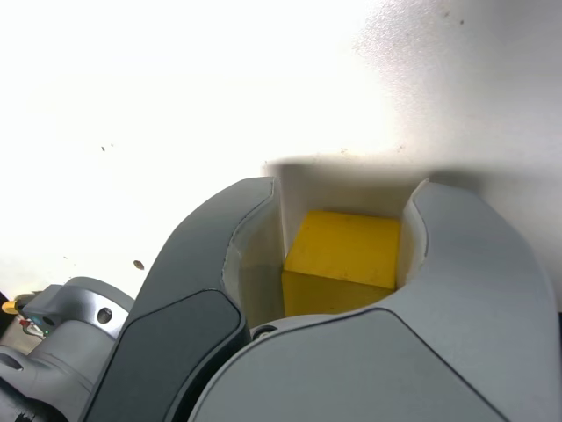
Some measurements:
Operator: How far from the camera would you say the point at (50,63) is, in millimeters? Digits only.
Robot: 162
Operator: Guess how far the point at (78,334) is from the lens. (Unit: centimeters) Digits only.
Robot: 25.4
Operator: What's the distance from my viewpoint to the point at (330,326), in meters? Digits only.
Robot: 0.061
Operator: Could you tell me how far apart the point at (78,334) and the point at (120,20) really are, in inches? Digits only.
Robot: 8.8
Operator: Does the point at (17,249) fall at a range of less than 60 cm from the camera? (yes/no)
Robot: Yes
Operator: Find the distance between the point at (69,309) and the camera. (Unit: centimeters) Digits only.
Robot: 26.5
